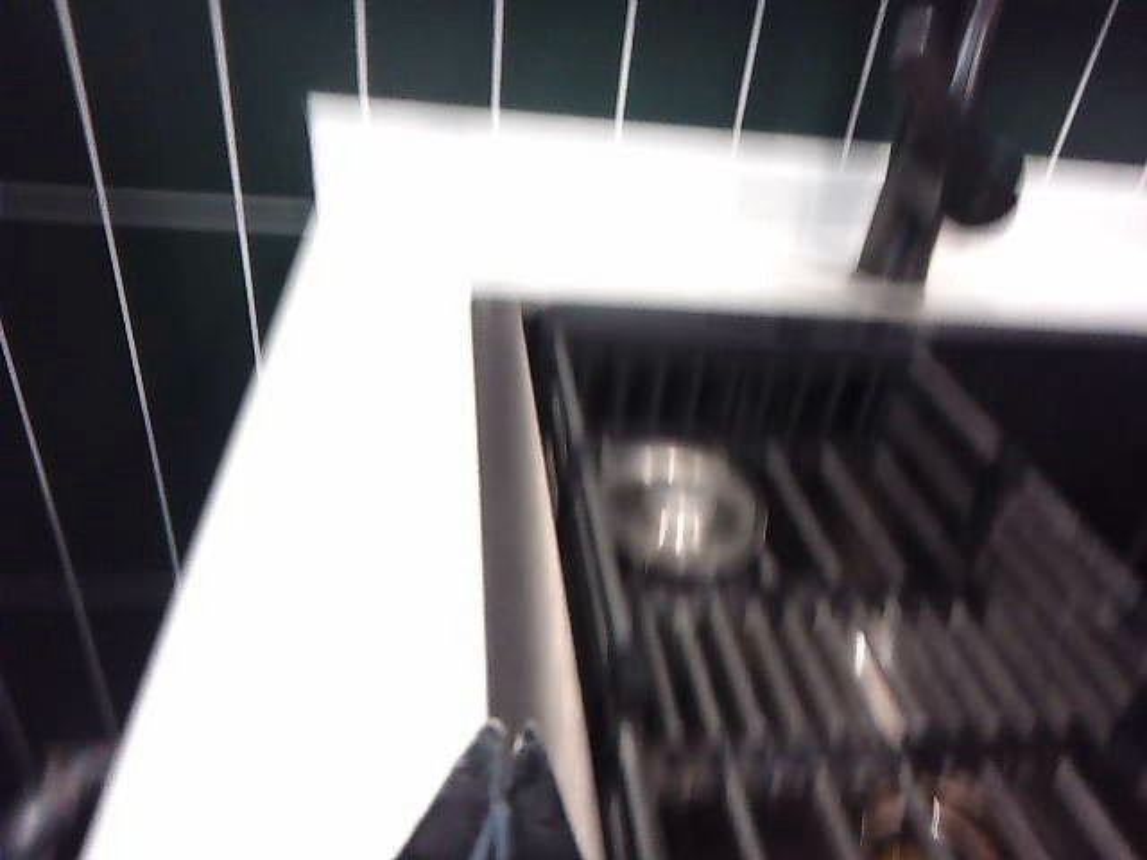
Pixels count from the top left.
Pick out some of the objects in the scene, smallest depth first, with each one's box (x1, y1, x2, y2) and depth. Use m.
black dish rack: [529, 308, 1147, 860], 0.364 m
metal bowl: [602, 441, 765, 579], 0.376 m
black faucet: [858, 0, 1022, 283], 0.406 m

